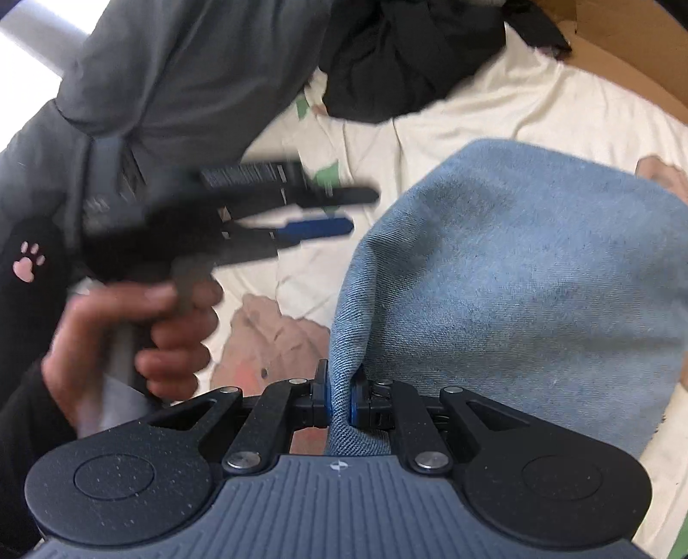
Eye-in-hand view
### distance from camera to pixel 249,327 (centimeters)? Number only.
38.2

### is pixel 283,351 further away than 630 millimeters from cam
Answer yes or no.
No.

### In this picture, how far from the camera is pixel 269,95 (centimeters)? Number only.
47.5

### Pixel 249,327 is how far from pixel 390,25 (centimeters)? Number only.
46.6

